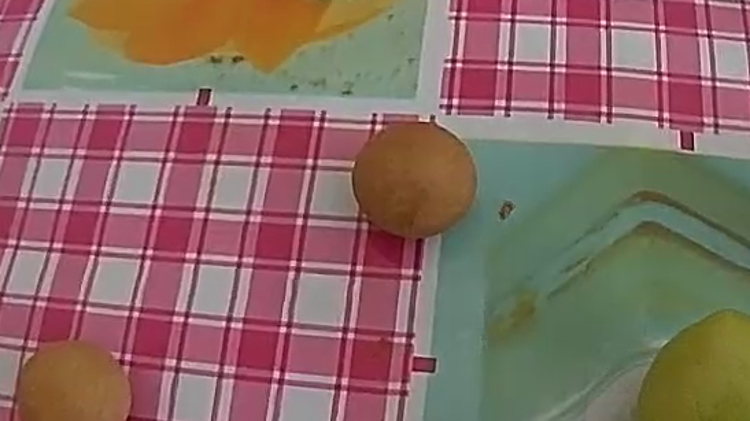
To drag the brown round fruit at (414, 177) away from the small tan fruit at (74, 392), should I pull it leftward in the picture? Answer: no
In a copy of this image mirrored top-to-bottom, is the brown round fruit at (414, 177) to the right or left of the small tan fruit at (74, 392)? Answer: right
